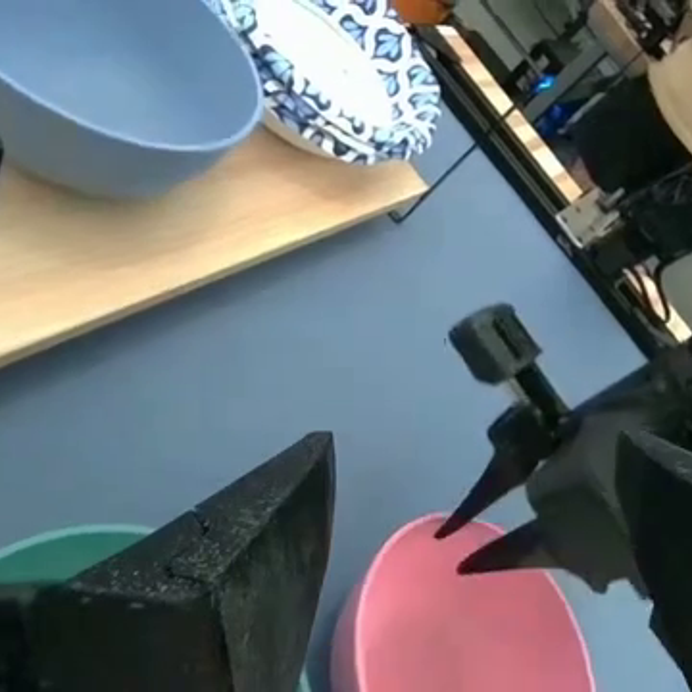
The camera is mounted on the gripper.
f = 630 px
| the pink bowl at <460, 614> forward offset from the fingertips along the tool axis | 7.8 in. |
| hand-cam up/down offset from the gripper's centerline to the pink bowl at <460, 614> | 8.6 in down. |
